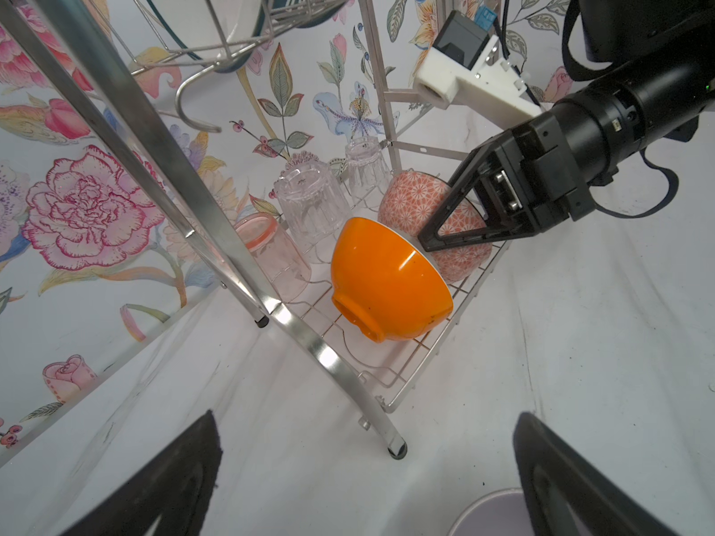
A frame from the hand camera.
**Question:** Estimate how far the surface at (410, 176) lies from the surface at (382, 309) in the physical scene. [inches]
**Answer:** about 4.4 inches

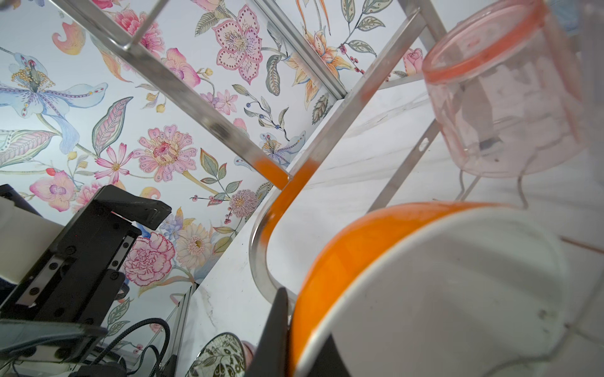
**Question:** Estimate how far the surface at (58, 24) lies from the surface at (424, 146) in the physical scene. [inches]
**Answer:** about 29.9 inches

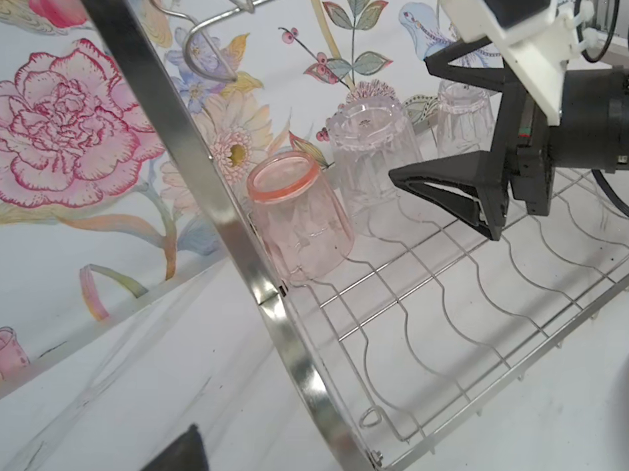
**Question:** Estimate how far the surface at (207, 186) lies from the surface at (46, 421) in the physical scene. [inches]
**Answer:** about 13.5 inches

